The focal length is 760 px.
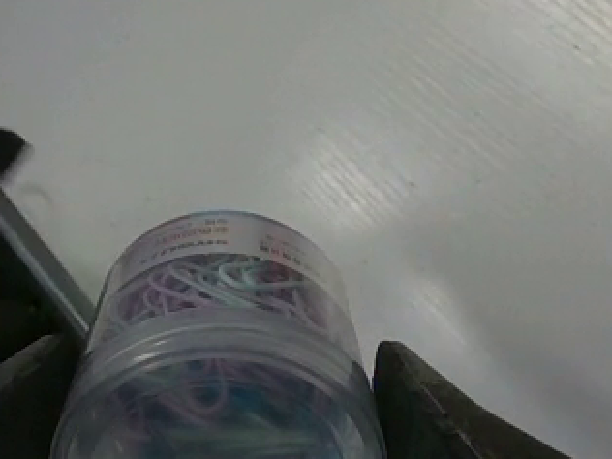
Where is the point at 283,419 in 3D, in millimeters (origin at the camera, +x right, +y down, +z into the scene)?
(-4, 32, 126)

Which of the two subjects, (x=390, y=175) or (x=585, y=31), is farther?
(x=390, y=175)

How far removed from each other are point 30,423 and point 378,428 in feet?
0.19

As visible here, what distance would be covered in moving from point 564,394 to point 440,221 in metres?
0.11

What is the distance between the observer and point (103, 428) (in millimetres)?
123

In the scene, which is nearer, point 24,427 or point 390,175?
point 24,427

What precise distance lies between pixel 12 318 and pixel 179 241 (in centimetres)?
39.9

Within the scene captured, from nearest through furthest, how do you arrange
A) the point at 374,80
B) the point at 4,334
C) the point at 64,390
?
the point at 64,390
the point at 374,80
the point at 4,334

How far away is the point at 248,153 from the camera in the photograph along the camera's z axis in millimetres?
465

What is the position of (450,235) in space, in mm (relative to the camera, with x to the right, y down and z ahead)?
(75, 3, 405)

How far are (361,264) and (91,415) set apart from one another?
31.4 cm

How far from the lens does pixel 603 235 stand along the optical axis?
37.0 centimetres

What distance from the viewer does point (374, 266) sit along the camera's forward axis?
16.76 inches

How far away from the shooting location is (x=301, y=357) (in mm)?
124

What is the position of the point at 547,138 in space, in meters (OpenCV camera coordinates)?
(0.117, -0.044, 0.382)

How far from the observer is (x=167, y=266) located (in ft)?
0.48

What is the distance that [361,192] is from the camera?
430mm

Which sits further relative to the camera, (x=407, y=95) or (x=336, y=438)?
(x=407, y=95)

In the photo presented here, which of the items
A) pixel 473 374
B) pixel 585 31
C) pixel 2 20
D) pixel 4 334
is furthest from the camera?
pixel 2 20

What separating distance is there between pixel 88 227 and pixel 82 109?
0.274ft

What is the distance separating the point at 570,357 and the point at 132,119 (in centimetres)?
31.0

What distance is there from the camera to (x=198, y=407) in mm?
124

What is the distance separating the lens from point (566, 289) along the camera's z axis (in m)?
0.38
